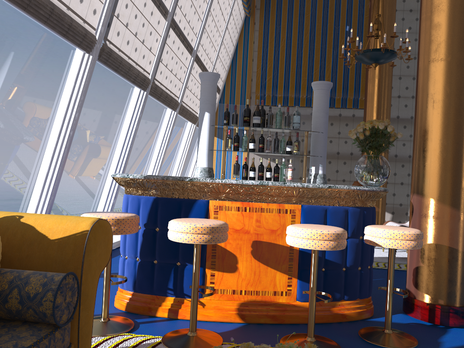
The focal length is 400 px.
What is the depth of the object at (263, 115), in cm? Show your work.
Opposite edges: (262, 100), (263, 127)
Physical span ≈ 29.8 cm
Span in the image = √((263 − 262)² + (127 − 100)²) = 27 px
Distance = focal length × physical span ÷ span in the image = 400 × 29.8 ÷ 27 = 441.5 cm
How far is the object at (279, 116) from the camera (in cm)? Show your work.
Opposite edges: (279, 103), (278, 128)
Physical span ≈ 26.8 cm
Span in the image = √((279 − 278)² + (128 − 103)²) = 25 px
Distance = focal length × physical span ÷ span in the image = 400 × 26.8 ÷ 25 = 428.8 cm
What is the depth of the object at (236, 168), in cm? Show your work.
Opposite edges: (238, 154), (236, 179)
Physical span ≈ 26.0 cm
Span in the image = √((238 − 236)² + (179 − 154)²) = 25 px
Distance = focal length × physical span ÷ span in the image = 400 × 26.0 ÷ 25 = 416.0 cm
